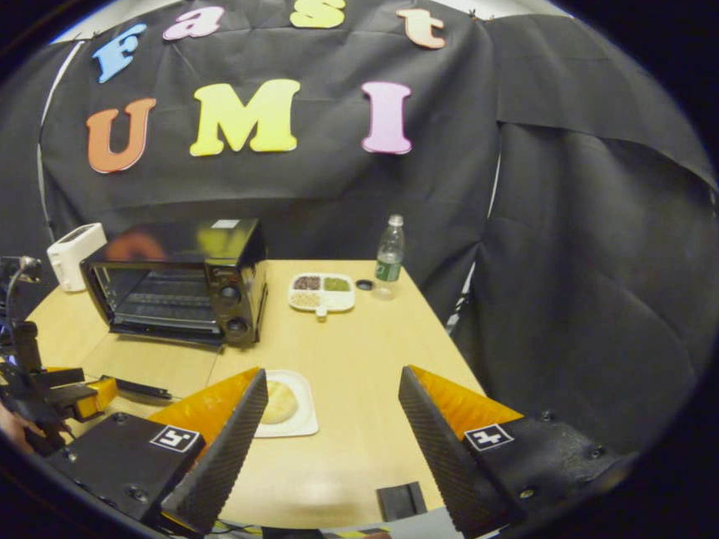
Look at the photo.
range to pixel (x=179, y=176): 657 mm.
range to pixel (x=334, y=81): 648 mm.
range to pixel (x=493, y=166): 850 mm.
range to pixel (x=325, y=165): 760 mm.
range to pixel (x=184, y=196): 690 mm.
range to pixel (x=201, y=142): 635 mm.
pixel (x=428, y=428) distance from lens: 95 mm.
